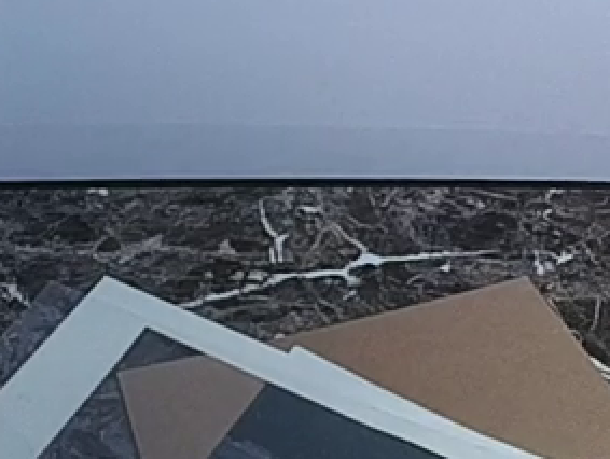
How far back from the lens is point x=423, y=425?
1. 25.7 centimeters
2. 43.3 centimeters

2

How far back from the lens is point x=567, y=229?
1. 59.3 centimeters
2. 27.4 centimeters

1

How far back from the lens is point x=542, y=52?
1. 58.4 centimeters
2. 33.9 centimeters

1

How far back from the lens is point x=104, y=98?
1. 350.7 centimeters
2. 189.8 centimeters
3. 102.8 centimeters
4. 55.6 centimeters

4

